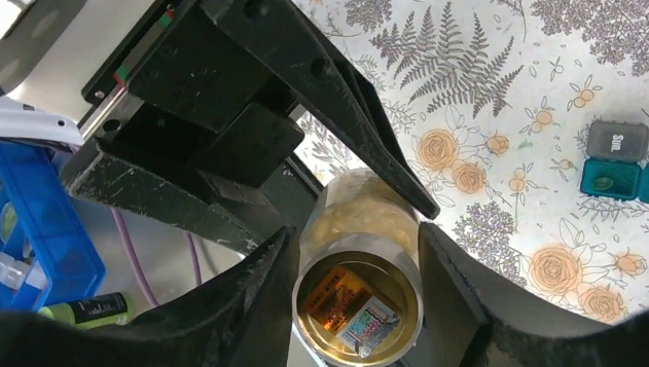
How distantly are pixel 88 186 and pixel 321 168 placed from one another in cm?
34.2

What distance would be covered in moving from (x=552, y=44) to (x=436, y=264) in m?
0.33

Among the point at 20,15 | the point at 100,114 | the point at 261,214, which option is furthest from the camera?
the point at 261,214

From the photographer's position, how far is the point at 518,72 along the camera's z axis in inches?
14.65

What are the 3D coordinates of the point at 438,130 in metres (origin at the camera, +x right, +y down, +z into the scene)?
(0.108, -0.051, 0.414)

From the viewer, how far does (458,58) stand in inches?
15.87

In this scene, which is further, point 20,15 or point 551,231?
point 551,231

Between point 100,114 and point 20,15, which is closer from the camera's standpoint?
point 20,15

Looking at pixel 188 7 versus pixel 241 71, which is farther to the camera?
pixel 241 71

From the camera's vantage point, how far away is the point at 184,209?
17.7 cm

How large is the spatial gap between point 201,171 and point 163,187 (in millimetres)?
34

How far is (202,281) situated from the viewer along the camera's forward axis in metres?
0.59

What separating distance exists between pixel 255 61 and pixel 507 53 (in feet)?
0.93

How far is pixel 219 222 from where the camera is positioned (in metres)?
0.18

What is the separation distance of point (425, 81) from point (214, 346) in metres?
0.39

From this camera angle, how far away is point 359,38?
0.47 meters

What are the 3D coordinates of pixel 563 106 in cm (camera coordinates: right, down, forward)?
(19.8, -6.4, 35.2)

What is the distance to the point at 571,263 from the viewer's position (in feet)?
1.14

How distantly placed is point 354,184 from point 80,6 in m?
0.11

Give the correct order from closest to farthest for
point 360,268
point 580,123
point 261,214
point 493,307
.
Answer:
point 493,307, point 360,268, point 261,214, point 580,123

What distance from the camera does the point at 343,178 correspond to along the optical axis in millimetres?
201

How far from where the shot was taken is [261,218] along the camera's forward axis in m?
0.20

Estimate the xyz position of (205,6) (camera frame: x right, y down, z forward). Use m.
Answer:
(-0.037, -0.056, 0.142)
